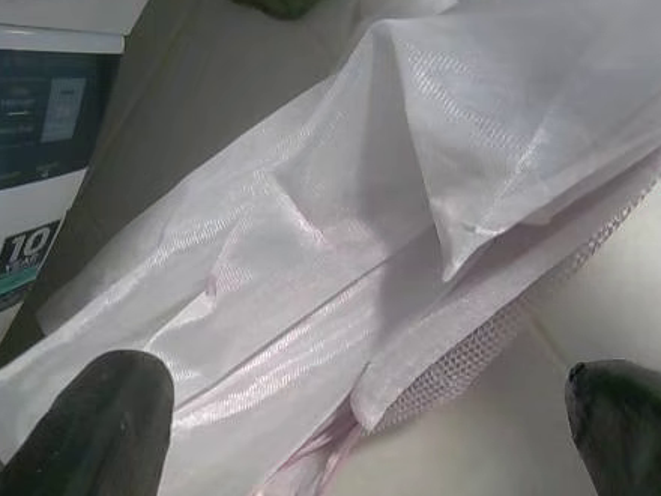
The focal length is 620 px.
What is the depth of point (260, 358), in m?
0.365
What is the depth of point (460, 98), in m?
0.252
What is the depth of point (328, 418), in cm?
37.7
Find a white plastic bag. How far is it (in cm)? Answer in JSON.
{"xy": [484, 134], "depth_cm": 24.7}
